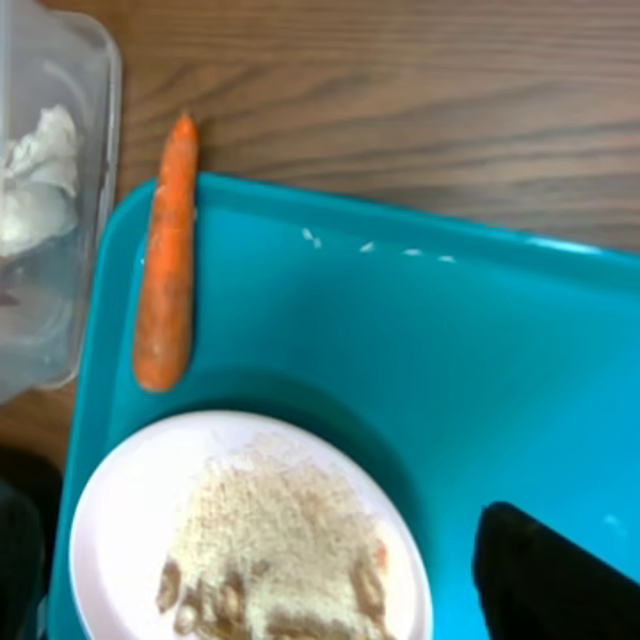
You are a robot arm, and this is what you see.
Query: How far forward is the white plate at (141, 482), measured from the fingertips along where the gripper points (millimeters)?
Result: 166 mm
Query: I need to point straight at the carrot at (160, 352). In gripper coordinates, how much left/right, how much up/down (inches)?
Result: 1.8 in to the left, 2.3 in down
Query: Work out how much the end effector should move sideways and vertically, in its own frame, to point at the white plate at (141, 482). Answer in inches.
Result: 2.4 in to the left, 5.4 in down
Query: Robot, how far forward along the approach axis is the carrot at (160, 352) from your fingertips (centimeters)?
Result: 16.4 cm
